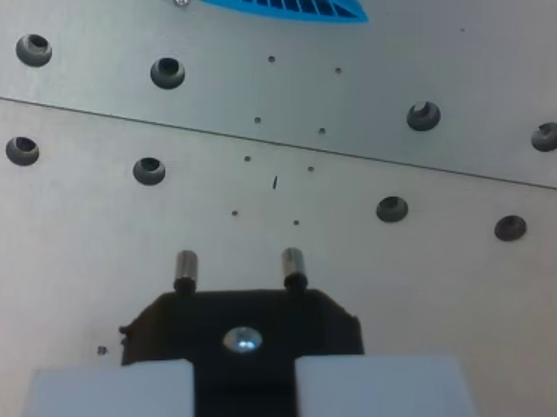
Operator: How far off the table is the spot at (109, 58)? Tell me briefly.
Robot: It's 0.0 inches up.
